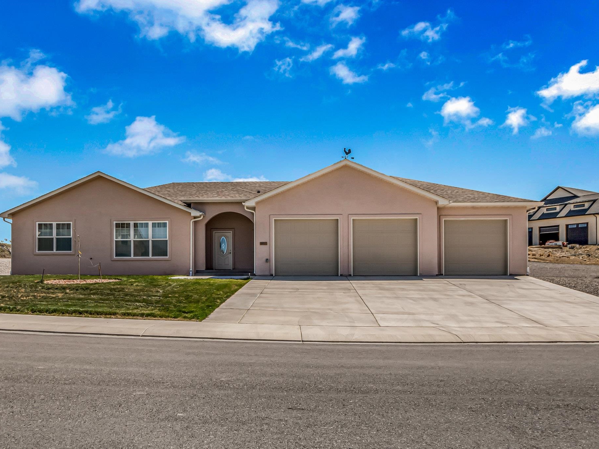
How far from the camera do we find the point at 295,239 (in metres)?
18.2

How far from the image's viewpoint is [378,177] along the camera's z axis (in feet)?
59.1

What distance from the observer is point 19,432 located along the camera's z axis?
3.79 m

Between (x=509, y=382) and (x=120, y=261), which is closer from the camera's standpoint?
(x=509, y=382)

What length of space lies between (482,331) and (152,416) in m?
7.36

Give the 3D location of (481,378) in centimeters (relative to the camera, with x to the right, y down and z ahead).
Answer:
(260, 222, 571)

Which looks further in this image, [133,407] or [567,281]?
[567,281]

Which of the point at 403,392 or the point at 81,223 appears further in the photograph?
the point at 81,223

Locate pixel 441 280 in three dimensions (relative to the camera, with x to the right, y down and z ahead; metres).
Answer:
(6.04, 2.38, 16.86)

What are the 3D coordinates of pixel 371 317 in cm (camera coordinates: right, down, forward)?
(186, 239, 1016)

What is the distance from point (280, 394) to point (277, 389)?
0.19 meters

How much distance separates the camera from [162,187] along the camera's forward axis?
22.3 m

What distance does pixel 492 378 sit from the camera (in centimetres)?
574

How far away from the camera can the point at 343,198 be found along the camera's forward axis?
1797 centimetres

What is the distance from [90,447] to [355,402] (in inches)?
113

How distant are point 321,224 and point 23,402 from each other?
14.5m

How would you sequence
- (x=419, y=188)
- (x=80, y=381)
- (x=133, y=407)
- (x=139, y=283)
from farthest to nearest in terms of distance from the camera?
(x=419, y=188)
(x=139, y=283)
(x=80, y=381)
(x=133, y=407)

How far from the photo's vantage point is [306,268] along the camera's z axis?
18209 mm

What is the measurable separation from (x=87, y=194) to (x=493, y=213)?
19.2 meters

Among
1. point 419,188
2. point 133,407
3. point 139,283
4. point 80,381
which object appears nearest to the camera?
point 133,407

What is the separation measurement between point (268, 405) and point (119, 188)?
1643 cm

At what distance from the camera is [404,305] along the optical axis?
11.7 m

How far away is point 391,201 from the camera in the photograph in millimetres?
18080
